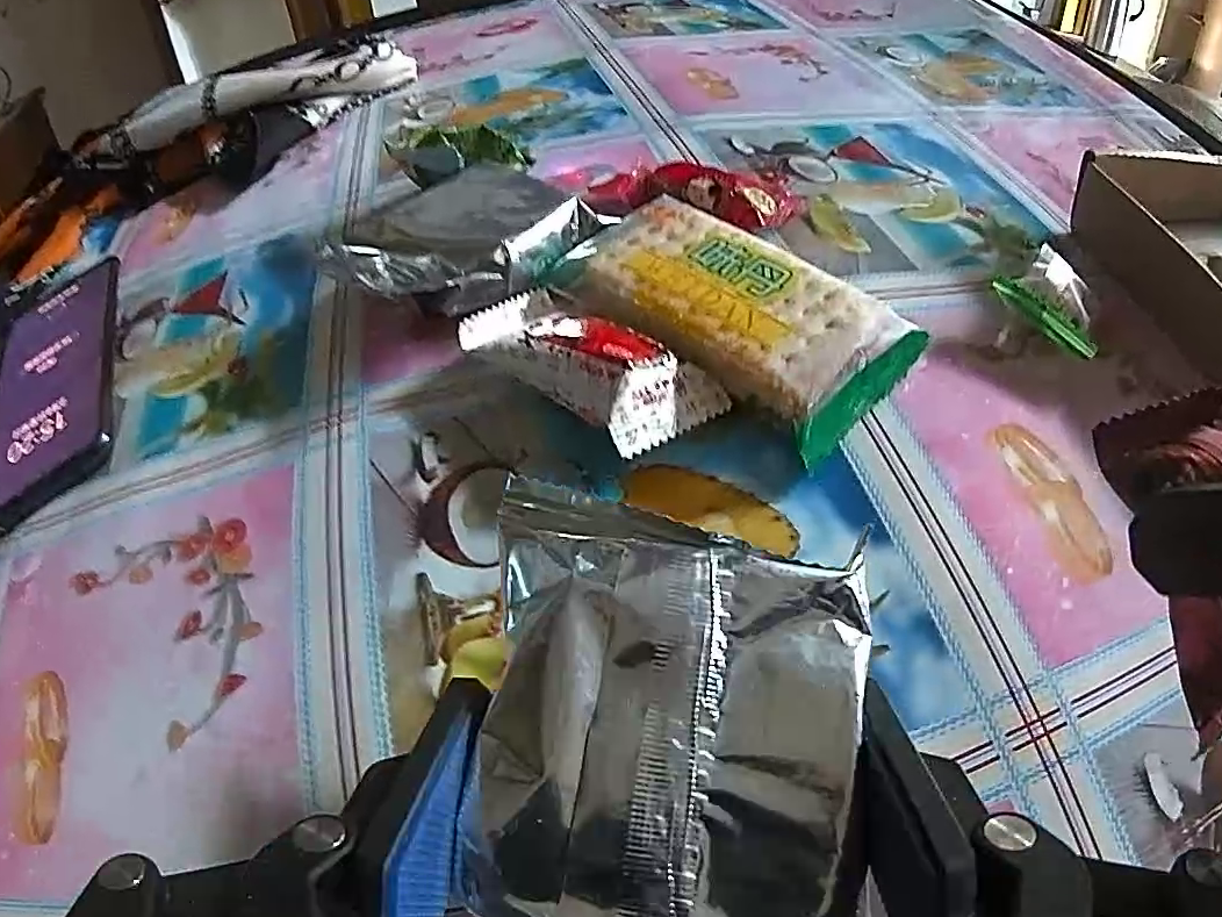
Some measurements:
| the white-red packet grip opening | 2.7 cm |
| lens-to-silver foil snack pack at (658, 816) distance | 9.3 cm |
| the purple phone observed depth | 21.4 cm |
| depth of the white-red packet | 17.9 cm |
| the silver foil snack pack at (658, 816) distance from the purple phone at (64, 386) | 28.9 cm |
